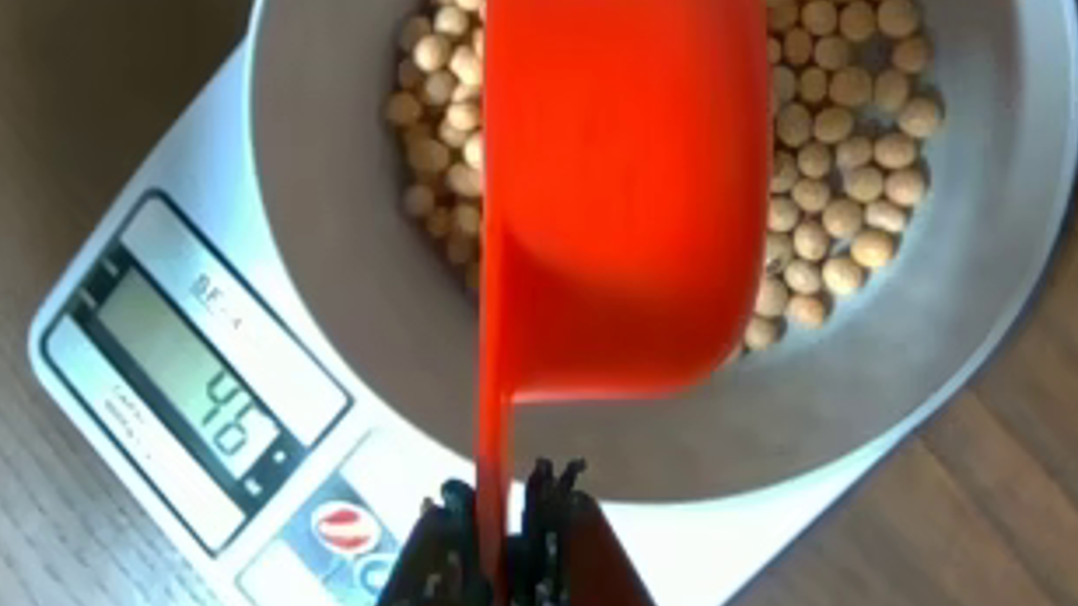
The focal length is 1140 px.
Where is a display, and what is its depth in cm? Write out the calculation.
Location: (141, 317)
Edge pixels: (114, 293), (259, 454)
Size in the image = sqrt((259 - 114)**2 + (454 - 293)**2) = 217 px
True size ~ 5.0 cm
Distance from the camera = focal length * true size / size in the image = 1140 * 5.0 / 217 = 26.3 cm
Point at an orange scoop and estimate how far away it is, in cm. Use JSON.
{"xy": [652, 243], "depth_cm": 9.8}
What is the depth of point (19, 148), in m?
0.29
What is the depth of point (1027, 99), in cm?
15.9
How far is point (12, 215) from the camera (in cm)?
29.3
